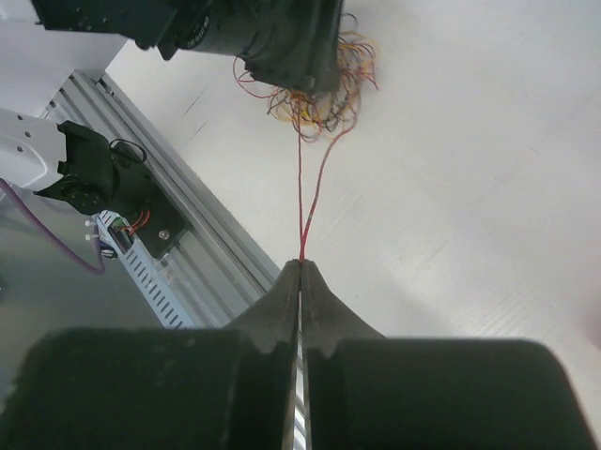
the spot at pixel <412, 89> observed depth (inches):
16
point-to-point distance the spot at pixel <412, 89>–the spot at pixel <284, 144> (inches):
6
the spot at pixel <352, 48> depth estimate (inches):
18
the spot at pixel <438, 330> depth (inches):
14
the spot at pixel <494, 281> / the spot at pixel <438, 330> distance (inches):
3
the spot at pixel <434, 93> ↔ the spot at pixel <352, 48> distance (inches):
5
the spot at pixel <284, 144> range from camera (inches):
18
